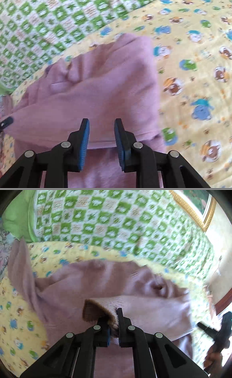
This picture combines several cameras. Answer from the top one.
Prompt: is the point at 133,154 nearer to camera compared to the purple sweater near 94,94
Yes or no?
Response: Yes.

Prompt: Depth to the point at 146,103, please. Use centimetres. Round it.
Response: 16 centimetres.

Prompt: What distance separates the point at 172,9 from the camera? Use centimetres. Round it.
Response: 23 centimetres.

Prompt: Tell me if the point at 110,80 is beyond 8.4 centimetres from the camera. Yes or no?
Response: Yes.

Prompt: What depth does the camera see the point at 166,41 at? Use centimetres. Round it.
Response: 21 centimetres.

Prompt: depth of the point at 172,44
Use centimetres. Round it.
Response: 20 centimetres.

